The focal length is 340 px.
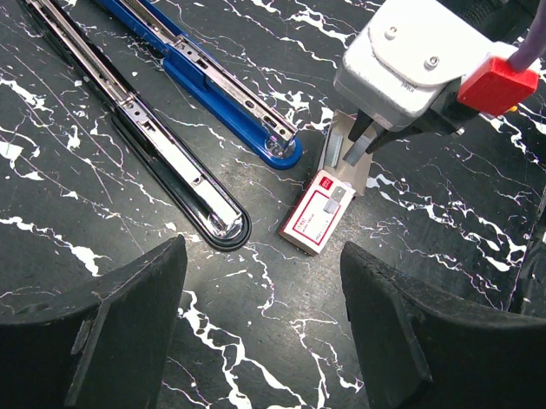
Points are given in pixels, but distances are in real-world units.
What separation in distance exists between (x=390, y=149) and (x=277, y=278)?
6.77 inches

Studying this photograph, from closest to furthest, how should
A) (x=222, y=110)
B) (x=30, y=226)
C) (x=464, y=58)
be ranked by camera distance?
(x=464, y=58), (x=30, y=226), (x=222, y=110)

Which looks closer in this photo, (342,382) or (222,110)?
(342,382)

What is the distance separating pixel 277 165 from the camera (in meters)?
0.307

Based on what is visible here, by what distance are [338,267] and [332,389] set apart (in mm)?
99

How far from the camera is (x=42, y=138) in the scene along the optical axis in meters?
0.277

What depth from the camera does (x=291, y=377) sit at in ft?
0.885

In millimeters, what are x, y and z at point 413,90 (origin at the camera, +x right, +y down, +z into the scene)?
(56, -46, 137)

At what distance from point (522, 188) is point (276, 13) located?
1.050 ft

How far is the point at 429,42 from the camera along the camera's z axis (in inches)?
5.31

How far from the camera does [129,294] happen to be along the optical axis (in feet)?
0.292

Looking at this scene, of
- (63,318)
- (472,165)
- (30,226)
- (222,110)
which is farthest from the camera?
(472,165)

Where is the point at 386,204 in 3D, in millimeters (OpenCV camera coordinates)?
(108, 0, 326)

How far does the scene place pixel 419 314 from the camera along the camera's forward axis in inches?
2.87

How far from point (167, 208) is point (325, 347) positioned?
0.176m

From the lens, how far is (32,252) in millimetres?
254

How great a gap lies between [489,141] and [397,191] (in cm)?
13.2

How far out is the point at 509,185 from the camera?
361 millimetres

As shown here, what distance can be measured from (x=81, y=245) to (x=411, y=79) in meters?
0.256

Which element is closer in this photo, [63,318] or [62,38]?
[63,318]

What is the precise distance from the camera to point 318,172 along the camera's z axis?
0.305 meters

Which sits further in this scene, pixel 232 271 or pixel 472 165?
pixel 472 165

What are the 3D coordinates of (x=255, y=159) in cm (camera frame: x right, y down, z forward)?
(-1.6, -4.1, 31.1)
